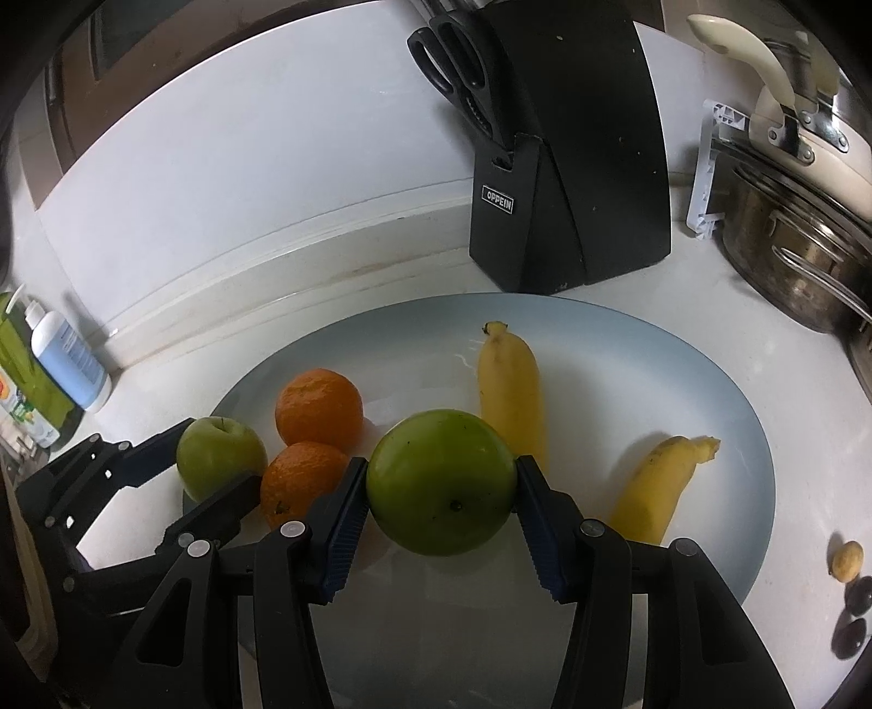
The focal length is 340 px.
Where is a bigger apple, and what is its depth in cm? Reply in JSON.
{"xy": [440, 476], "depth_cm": 9.4}
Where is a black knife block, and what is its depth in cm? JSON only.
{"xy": [570, 210], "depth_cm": 18.3}
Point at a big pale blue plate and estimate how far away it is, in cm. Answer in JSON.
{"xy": [416, 631], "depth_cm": 10.6}
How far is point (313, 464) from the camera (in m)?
0.12
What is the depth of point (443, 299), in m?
0.21
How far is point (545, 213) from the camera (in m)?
0.18
